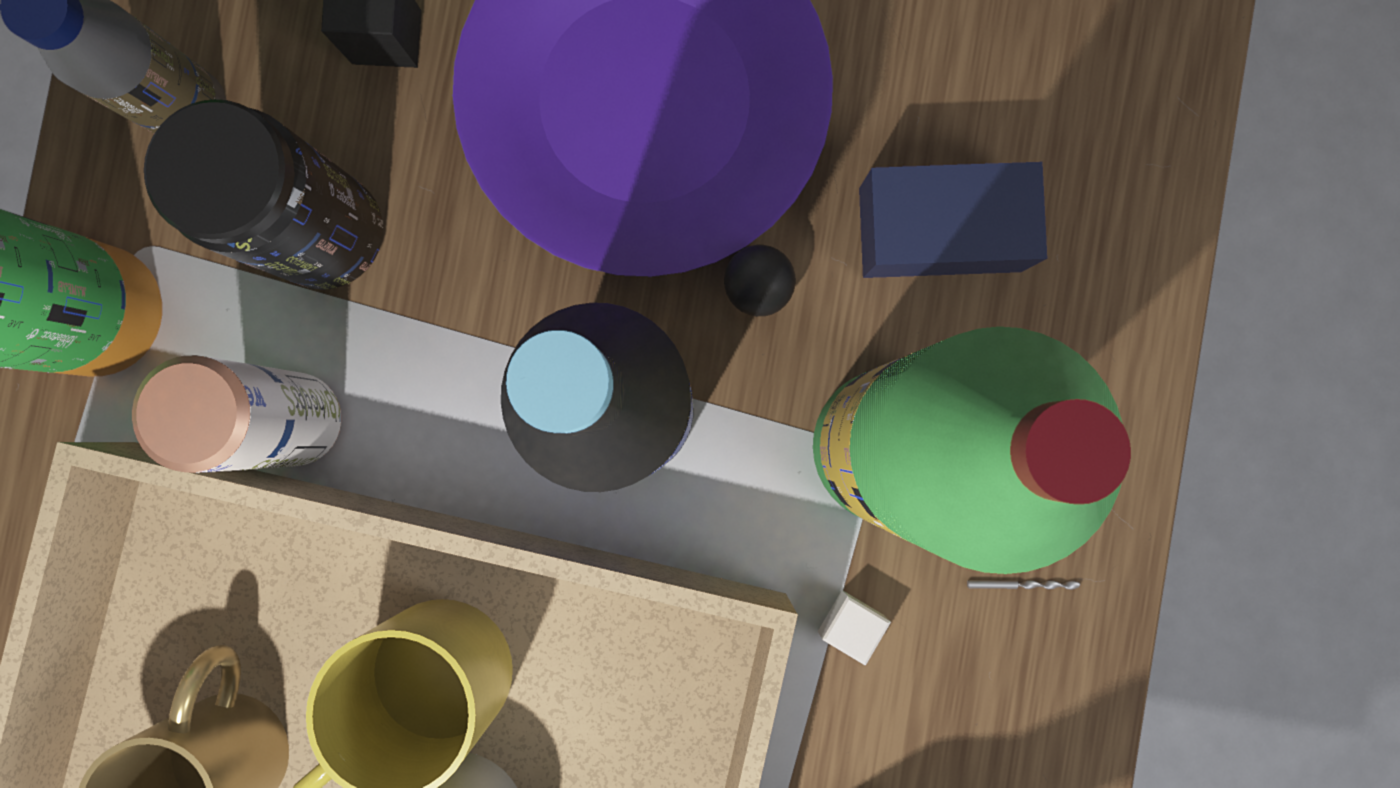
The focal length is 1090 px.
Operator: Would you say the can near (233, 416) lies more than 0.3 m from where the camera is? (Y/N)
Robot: Y
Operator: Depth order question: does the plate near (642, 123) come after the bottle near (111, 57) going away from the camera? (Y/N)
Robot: Y
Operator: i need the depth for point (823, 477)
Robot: 0.597 m
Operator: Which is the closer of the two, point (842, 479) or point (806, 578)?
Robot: point (842, 479)
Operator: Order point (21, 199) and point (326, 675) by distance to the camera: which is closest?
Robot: point (326, 675)
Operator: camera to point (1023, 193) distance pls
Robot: 0.581 m
